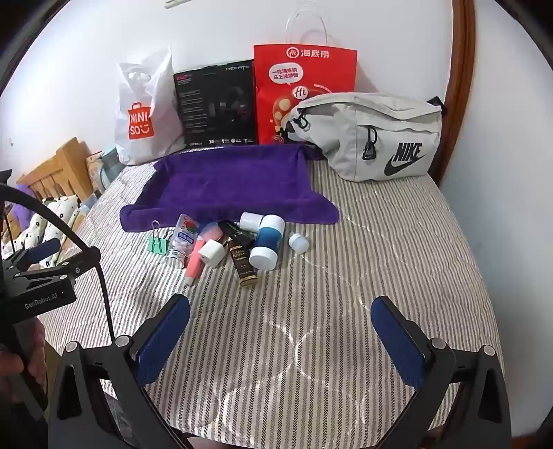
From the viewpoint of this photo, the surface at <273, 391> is 18.4 centimetres away.
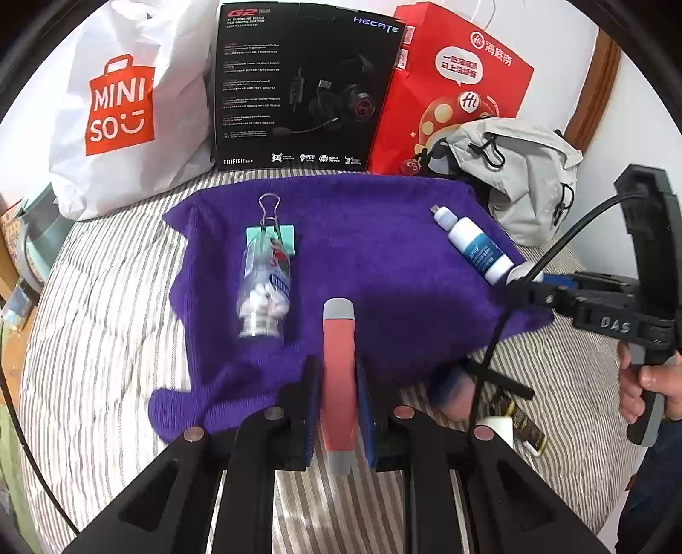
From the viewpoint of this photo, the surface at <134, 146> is 17.3 centimetres away.
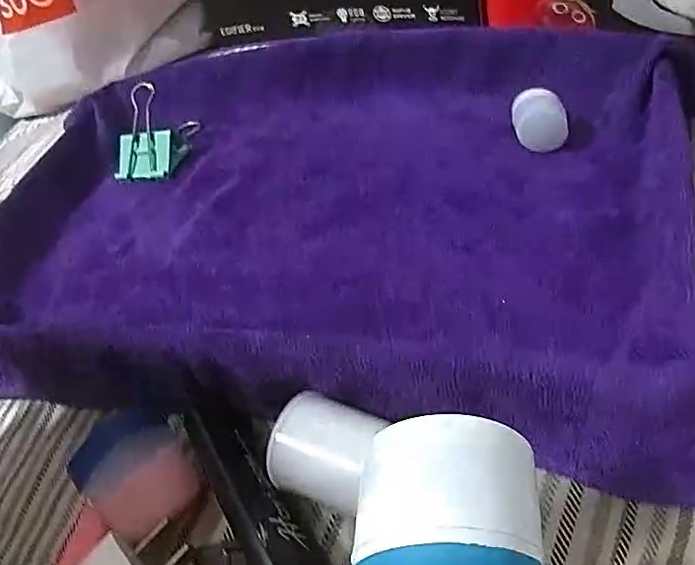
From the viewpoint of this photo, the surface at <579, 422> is 14.0 centimetres away.
